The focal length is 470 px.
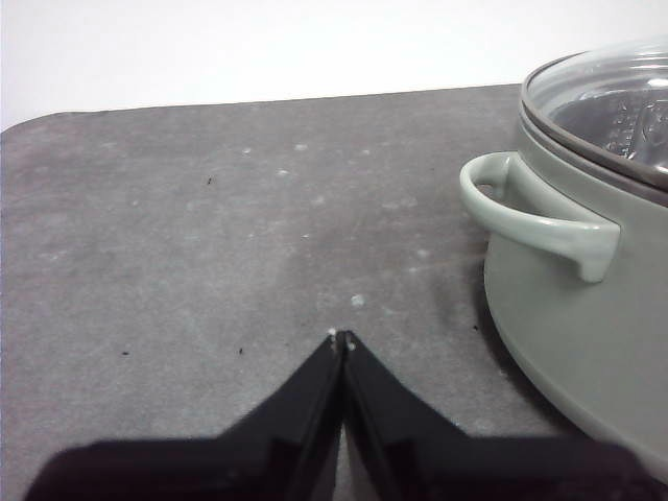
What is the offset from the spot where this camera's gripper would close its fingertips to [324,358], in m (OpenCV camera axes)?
(-0.004, -0.002, -0.022)

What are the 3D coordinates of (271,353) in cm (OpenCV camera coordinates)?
(-4.3, 6.3, 29.5)

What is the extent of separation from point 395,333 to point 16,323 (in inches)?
10.38

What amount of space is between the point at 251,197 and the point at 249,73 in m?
0.33

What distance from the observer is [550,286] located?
200 millimetres

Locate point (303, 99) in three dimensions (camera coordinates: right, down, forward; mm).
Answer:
(-60, -235, 735)

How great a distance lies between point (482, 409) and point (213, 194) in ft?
1.11

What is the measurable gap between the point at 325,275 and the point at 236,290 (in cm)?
6.7

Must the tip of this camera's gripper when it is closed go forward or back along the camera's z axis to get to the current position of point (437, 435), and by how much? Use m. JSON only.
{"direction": "back", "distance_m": 0.056}

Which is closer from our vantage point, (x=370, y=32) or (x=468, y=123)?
(x=468, y=123)

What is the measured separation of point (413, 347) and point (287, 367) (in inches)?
3.09

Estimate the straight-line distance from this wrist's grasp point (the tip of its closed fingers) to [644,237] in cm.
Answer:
11.0

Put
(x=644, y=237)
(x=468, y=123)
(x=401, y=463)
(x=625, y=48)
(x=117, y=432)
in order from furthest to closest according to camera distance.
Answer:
1. (x=468, y=123)
2. (x=625, y=48)
3. (x=117, y=432)
4. (x=644, y=237)
5. (x=401, y=463)

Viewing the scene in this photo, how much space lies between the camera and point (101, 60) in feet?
2.29

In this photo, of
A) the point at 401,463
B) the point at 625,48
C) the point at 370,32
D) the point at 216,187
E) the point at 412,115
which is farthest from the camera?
the point at 370,32

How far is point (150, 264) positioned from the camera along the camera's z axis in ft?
1.26

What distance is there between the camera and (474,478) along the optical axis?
0.05m

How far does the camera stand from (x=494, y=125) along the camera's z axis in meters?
0.59

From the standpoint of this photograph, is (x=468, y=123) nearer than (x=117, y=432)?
No

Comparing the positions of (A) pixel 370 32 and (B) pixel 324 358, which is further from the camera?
(A) pixel 370 32

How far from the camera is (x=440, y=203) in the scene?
43.9cm

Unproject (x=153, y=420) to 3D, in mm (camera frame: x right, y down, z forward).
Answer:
(-102, 92, 259)

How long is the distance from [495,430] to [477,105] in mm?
523

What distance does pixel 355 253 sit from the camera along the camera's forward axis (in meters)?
0.38

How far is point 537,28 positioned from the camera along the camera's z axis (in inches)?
27.72

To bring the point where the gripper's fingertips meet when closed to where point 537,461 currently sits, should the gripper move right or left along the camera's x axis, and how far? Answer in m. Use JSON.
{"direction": "right", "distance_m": 0.022}

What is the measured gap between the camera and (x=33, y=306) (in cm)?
34.7
